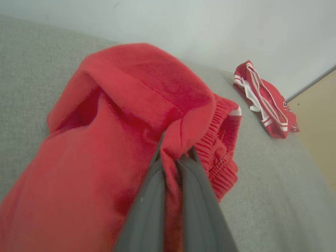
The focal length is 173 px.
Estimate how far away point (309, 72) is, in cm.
93.3
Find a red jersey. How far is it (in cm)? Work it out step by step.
Location: (265, 101)
Edge pixels: (238, 66), (289, 132)
Apparent span = √((289 - 238)² + (132 - 66)²) = 83 px
Real span ≈ 18.4 cm
Distance from the camera = focal length × real span / apparent span = 173 × 18.4 / 83 = 38.4 cm
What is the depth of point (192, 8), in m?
0.429
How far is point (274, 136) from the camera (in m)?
0.350
